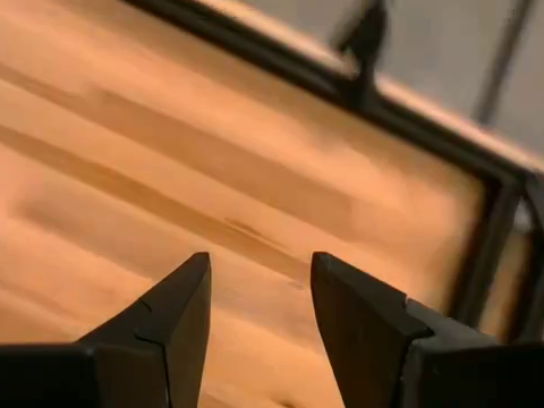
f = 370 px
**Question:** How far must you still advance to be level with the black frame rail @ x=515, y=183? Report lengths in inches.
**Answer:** Around 7.4 inches to go.

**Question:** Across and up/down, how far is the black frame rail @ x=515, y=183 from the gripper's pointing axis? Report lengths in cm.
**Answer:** Move the gripper 22.1 centimetres right and 3.3 centimetres down.

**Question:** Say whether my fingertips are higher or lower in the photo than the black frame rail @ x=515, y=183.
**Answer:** The fingertips are lower in the photo.

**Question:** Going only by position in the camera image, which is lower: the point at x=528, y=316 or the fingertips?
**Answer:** In the camera image, the point at x=528, y=316 appears lower than the fingertips.

